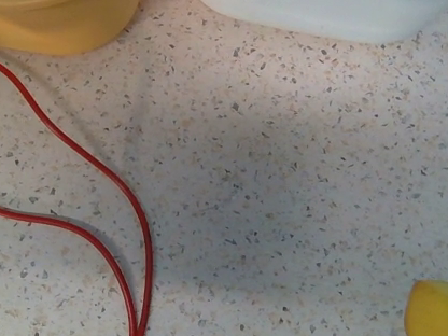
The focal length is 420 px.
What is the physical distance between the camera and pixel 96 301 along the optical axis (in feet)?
0.620

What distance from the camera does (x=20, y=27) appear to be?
17.3cm

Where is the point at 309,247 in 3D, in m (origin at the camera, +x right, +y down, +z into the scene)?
(0.040, 0.037, 0.204)

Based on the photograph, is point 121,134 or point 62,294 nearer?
point 62,294

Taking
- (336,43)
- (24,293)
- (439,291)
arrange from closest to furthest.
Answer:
(439,291) < (24,293) < (336,43)

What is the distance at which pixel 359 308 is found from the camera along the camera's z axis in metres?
0.199

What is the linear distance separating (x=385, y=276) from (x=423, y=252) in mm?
23

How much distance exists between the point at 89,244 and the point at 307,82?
0.452ft

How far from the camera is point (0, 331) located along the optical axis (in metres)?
0.182

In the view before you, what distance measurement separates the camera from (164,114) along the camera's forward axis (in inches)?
8.43

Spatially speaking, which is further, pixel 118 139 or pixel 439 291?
pixel 118 139

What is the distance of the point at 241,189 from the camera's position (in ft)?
0.682

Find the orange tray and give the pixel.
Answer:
(5,16)

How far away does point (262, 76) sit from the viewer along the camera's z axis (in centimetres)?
22.4

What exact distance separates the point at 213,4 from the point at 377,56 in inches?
3.67

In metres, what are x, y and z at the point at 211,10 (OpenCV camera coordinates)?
(-0.007, -0.088, 0.232)

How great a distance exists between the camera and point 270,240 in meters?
0.203

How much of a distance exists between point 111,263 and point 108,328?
0.029m
